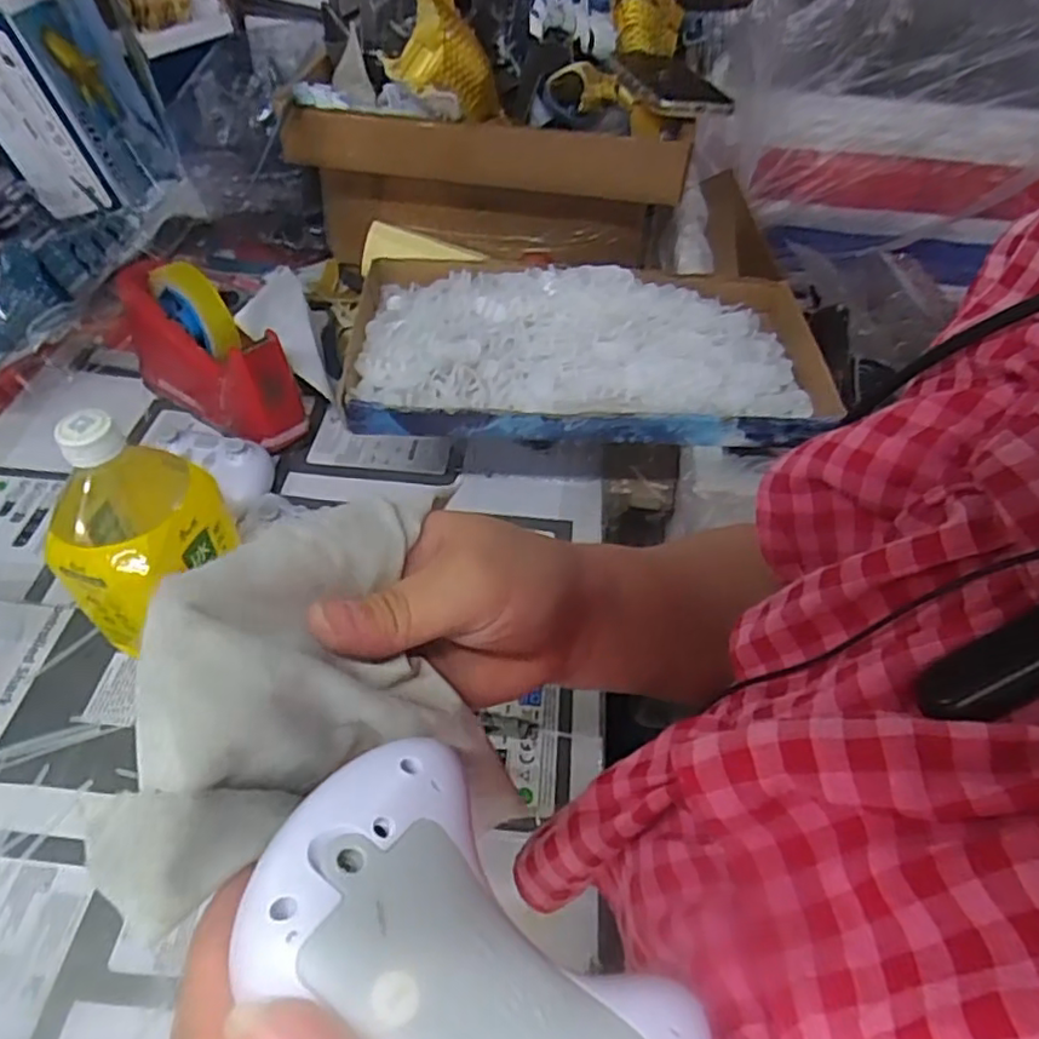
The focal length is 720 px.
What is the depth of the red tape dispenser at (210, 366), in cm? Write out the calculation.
Edge pixels: (116, 277), (303, 436)
Physical span ≈ 22.5 cm
Span in pixels = √((303 − 116)² + (436 − 277)²) = 245 px
Depth = focal length × physical span / span in pixels = 720 × 22.5 / 245 = 66.1 cm
